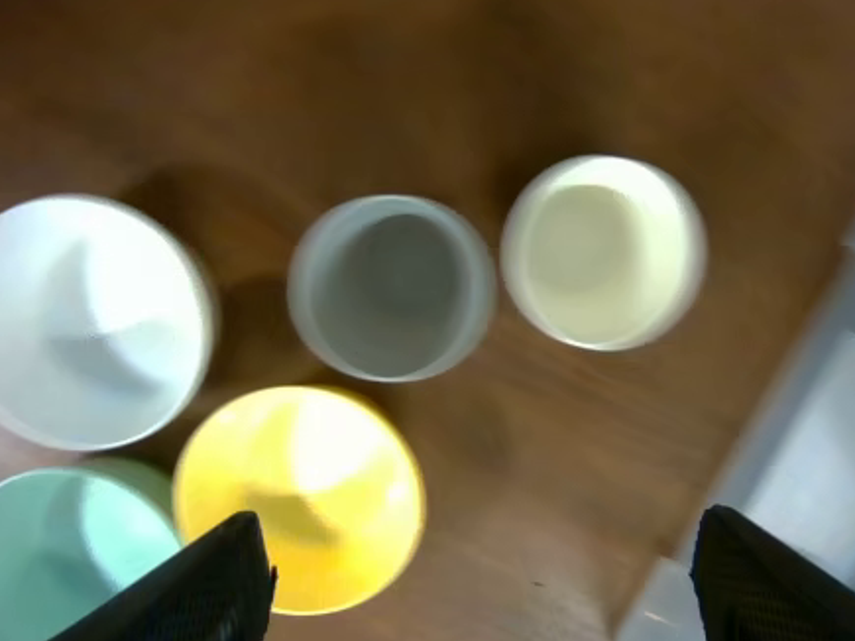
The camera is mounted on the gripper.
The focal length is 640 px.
### From the camera's view, does the pale green cup add to the count of things on the gripper's left side?
Yes.

### Seen from the wrist camera, if a straight sideways move brings the gripper against the pale green cup, which side of the pale green cup, right or left, stays untouched?
Left.

